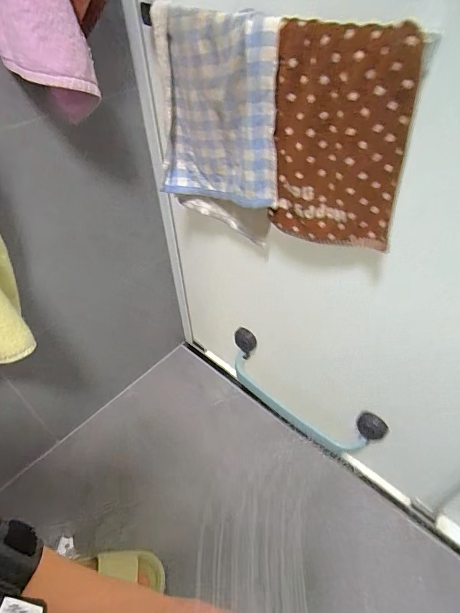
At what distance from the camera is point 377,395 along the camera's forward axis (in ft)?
2.823

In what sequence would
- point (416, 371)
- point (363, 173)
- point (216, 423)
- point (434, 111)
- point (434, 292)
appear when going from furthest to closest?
point (216, 423)
point (416, 371)
point (434, 292)
point (434, 111)
point (363, 173)

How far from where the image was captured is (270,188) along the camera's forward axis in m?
0.564

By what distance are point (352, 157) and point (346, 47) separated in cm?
11.5

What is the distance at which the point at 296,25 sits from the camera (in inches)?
16.65

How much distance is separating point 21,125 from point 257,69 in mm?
390

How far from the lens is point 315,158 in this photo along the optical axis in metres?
0.496

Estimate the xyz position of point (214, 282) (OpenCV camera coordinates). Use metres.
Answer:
(-0.044, -0.067, 1.043)

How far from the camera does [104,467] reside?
979 millimetres

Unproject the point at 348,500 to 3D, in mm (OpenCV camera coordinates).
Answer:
(281, 459, 890)

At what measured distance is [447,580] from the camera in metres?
0.774

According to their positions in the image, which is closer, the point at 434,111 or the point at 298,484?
the point at 434,111

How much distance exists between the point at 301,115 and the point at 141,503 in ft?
2.955

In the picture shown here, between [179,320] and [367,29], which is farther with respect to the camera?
[179,320]

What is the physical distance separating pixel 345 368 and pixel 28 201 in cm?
75.9

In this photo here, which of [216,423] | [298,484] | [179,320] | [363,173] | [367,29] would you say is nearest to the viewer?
[367,29]

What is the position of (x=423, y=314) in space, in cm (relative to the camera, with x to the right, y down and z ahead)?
(38.9, 1.7, 75.4)

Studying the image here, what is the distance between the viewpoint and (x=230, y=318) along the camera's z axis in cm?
108.2

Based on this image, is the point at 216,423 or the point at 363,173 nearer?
the point at 363,173

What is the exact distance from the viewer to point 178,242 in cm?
99.6

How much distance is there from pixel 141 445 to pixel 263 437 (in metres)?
0.334

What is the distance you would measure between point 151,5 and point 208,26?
13.5 centimetres

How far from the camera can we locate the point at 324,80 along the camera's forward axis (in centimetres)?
43.4
